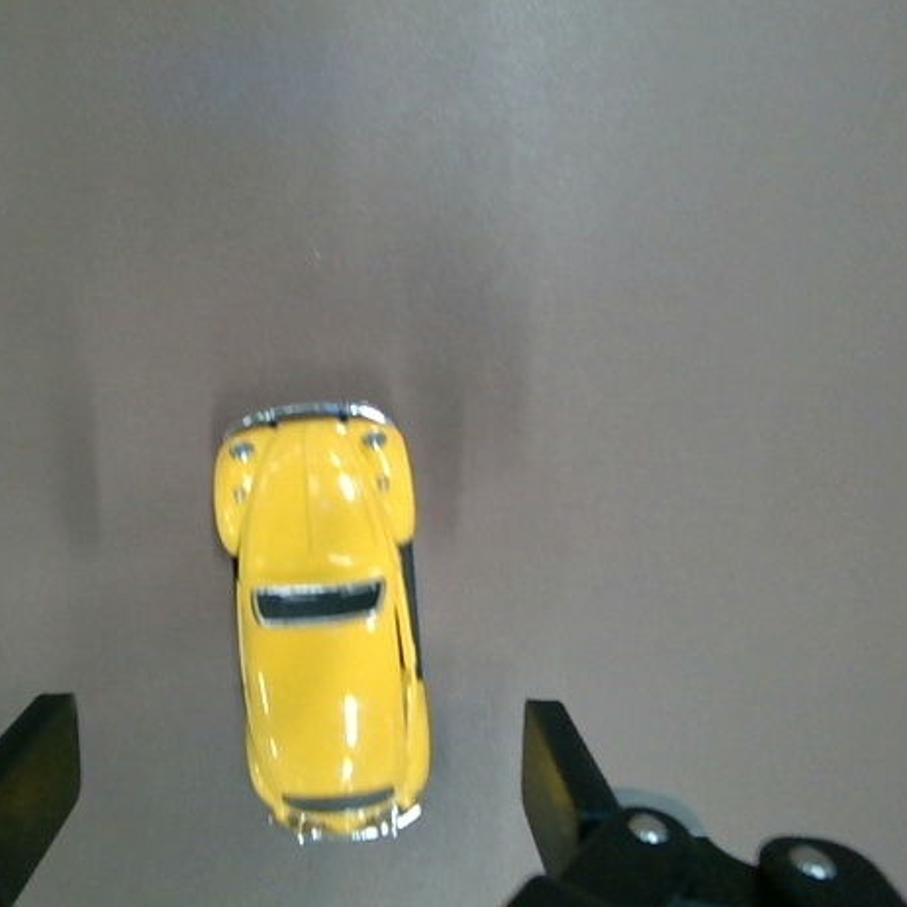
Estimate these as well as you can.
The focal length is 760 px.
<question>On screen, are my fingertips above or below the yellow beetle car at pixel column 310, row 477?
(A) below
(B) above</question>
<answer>A</answer>
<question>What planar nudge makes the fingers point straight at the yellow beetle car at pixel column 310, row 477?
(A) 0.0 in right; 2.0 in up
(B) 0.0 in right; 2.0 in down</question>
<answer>A</answer>
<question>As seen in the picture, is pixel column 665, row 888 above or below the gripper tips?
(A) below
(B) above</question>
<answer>A</answer>
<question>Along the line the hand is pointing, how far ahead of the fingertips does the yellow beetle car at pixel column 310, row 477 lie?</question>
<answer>0.4 in</answer>
